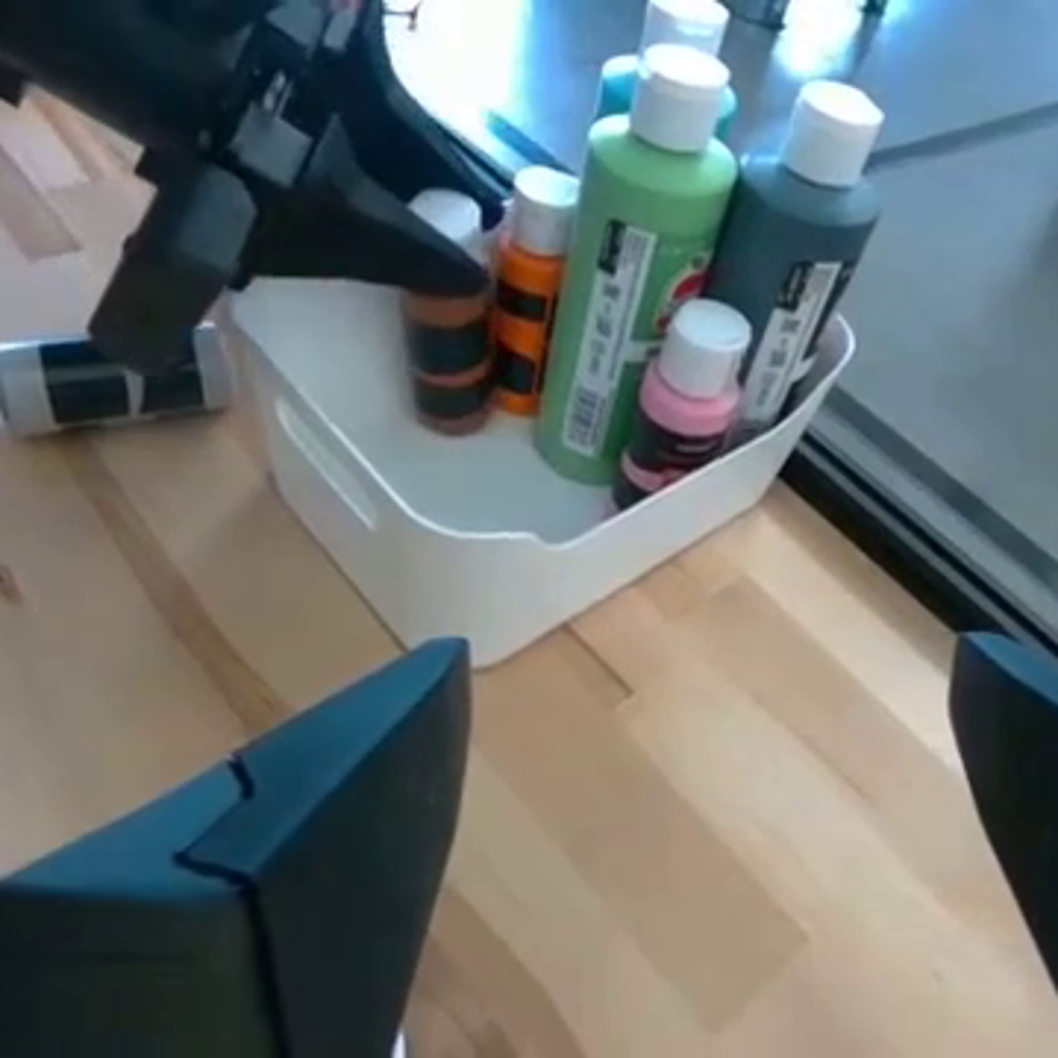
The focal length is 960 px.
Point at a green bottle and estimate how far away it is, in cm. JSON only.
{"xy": [659, 163], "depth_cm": 29.5}
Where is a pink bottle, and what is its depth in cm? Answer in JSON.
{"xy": [686, 398], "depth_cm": 32.1}
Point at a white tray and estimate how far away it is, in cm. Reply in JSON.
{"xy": [477, 545], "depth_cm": 26.0}
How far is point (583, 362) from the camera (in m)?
0.347
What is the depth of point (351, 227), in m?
0.281
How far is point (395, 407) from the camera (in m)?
0.390
